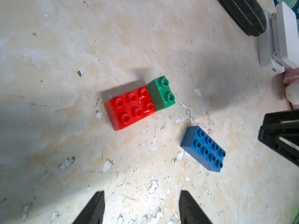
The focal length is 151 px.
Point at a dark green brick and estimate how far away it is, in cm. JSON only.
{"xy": [161, 93], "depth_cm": 16.5}
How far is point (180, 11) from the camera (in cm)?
26.1
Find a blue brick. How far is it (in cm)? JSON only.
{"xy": [204, 148], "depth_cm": 19.9}
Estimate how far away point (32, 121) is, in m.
0.136
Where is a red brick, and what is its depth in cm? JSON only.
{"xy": [130, 107], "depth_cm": 16.4}
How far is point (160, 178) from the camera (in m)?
0.187
